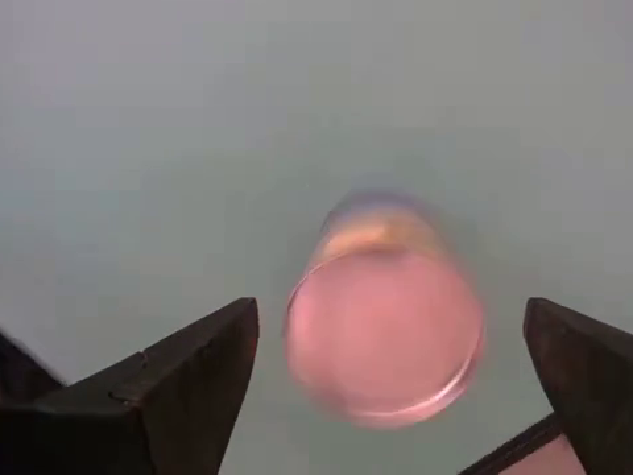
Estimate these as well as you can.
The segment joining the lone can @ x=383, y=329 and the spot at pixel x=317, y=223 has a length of 10.3 cm.
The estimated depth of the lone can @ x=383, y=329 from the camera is 12.4 cm.
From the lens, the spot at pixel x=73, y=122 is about 21.2 cm away.
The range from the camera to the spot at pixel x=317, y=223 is 21.9 cm.
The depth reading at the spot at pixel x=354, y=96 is 20.1 cm.
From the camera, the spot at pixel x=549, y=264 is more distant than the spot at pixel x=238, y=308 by 11.9 cm.
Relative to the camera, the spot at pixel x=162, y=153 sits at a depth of 21.4 cm.
